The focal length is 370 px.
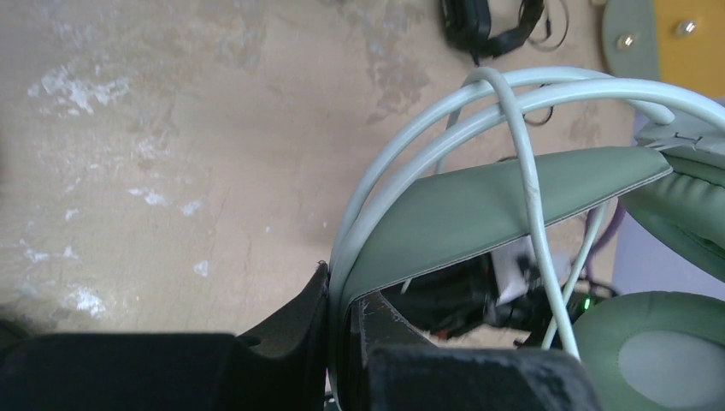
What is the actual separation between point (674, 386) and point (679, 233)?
7.2cm

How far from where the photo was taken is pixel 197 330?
0.420 m

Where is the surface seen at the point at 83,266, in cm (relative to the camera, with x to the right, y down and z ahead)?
(-28.7, 5.8, 36.6)

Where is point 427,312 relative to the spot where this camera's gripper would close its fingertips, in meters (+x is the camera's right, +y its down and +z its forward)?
(0.066, 0.078, 0.217)

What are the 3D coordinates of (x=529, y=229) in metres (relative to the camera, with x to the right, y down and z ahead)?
(0.047, 0.006, 0.107)

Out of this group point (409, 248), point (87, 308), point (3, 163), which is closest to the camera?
point (409, 248)

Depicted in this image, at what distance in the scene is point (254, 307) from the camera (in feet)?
1.459

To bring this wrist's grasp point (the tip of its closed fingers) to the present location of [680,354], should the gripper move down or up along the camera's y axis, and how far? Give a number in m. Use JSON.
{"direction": "down", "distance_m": 0.042}

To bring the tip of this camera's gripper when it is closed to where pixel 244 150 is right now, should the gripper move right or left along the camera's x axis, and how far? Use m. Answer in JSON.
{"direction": "left", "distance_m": 0.133}

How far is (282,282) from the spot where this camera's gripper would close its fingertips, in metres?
0.330

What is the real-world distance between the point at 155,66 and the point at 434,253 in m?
0.389

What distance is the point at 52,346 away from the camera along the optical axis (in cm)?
3.4

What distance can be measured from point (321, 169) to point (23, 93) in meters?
0.292

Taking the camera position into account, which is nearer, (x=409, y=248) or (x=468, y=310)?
(x=409, y=248)

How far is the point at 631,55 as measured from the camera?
0.595 meters

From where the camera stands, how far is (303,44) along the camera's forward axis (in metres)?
0.431

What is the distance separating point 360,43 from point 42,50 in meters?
0.322

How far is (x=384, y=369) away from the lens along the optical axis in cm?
3.4

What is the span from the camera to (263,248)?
0.441 meters

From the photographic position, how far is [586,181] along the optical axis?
4.45 inches

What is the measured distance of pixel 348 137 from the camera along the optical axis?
1.542 ft

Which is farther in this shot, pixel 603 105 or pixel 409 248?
pixel 603 105

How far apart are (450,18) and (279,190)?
0.307 m

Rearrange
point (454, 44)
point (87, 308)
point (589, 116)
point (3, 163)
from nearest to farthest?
point (3, 163) → point (87, 308) → point (454, 44) → point (589, 116)

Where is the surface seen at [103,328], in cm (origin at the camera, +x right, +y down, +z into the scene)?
(-27.7, 12.4, 37.9)

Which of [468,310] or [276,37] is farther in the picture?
[276,37]

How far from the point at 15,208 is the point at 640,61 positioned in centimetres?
84.3
